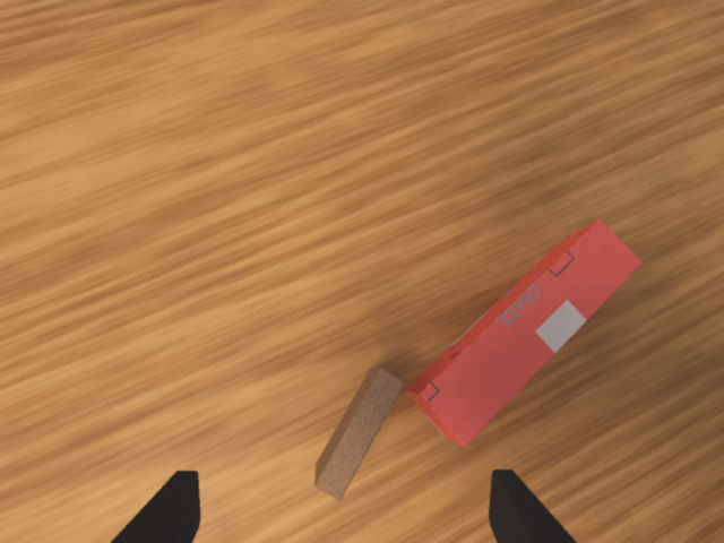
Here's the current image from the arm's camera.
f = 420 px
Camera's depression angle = 76°
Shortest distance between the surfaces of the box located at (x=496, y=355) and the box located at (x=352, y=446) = 0.009 meters
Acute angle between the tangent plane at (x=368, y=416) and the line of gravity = 90°
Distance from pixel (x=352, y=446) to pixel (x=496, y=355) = 0.078 meters
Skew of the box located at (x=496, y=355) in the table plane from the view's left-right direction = 41°
